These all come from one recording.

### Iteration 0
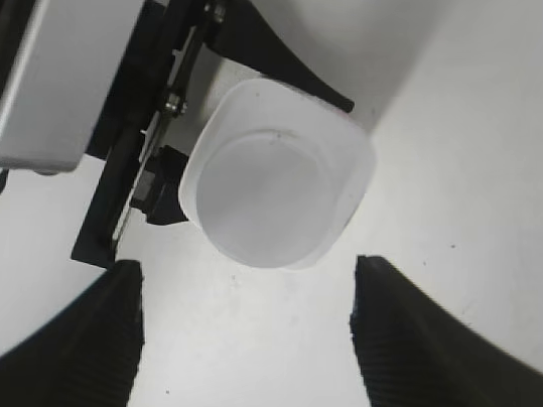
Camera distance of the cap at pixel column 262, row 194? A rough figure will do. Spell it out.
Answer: thirteen centimetres
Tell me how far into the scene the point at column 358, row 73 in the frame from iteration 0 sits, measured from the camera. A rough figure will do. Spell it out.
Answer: twenty-four centimetres
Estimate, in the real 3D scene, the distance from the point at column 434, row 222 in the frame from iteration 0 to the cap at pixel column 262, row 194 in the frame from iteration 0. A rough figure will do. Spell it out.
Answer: fifteen centimetres

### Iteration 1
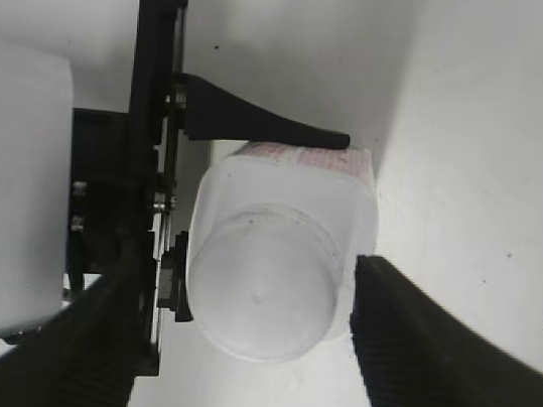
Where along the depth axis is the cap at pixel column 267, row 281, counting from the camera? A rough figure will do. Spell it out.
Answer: twelve centimetres
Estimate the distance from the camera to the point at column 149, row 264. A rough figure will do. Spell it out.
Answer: twenty centimetres

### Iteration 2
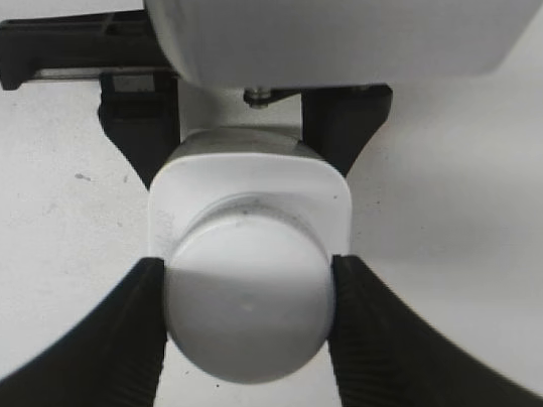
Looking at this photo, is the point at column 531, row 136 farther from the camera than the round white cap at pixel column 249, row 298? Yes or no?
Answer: yes
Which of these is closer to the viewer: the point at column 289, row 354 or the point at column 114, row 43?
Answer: the point at column 289, row 354
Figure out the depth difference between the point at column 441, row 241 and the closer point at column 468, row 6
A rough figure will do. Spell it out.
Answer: fifteen centimetres
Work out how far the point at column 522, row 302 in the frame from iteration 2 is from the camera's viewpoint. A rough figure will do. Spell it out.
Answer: twenty-four centimetres
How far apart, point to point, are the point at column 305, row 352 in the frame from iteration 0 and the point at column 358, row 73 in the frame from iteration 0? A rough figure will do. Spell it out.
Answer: sixteen centimetres

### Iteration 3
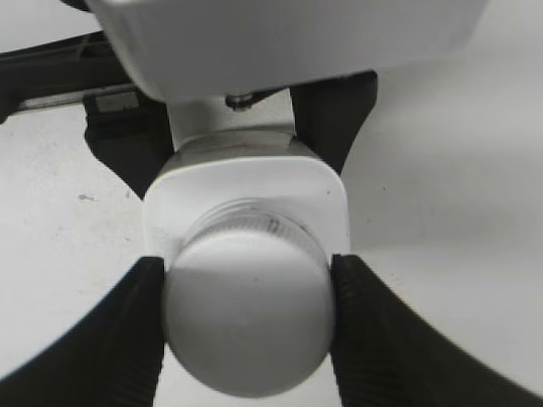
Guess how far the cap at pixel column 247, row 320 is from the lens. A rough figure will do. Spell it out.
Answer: ten centimetres
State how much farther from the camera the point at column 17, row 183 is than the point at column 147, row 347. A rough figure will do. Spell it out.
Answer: thirteen centimetres
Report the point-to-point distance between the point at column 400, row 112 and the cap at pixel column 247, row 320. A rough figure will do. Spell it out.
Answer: fifteen centimetres

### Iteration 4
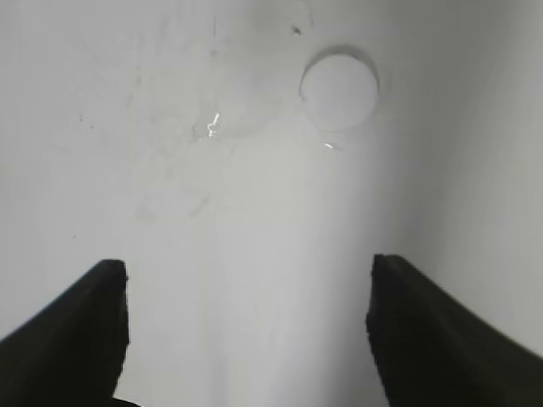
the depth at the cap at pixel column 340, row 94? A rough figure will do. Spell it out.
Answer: twenty-five centimetres
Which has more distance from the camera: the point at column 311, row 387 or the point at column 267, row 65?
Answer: the point at column 311, row 387
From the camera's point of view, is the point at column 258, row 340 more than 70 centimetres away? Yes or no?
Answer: no
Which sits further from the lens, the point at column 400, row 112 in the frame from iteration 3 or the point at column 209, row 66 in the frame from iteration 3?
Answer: the point at column 400, row 112 in the frame from iteration 3
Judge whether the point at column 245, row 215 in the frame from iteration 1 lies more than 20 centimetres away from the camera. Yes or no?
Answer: no
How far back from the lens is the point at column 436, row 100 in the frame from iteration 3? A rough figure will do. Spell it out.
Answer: twenty-two centimetres
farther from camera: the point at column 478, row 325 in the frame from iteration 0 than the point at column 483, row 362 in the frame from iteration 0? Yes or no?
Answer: yes
